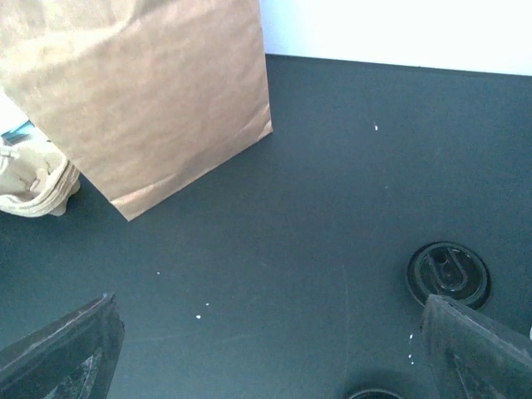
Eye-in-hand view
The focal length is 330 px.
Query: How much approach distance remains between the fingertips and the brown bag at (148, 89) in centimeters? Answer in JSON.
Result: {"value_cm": 26.6}
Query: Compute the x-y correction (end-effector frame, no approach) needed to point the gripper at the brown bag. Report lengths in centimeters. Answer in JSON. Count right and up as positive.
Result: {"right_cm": -12.2, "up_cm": 3.0}
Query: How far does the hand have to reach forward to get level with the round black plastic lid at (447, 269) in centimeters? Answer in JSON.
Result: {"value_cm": 22.1}
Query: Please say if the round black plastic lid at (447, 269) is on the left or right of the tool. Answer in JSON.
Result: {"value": "right"}
